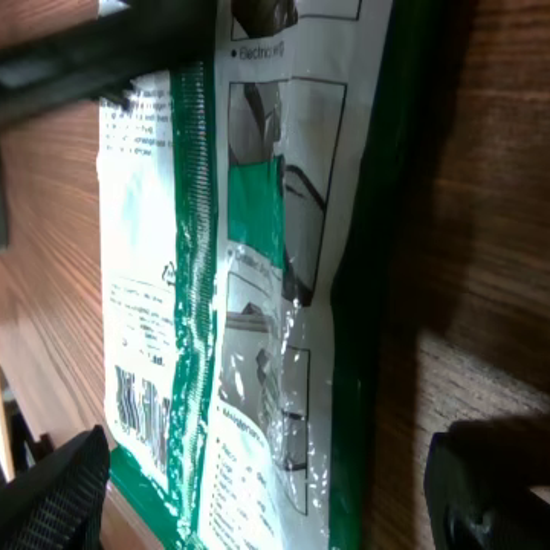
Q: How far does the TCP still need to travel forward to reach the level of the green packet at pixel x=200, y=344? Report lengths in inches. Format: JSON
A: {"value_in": 2.3}
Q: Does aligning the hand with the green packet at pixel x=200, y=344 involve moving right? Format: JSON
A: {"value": false}
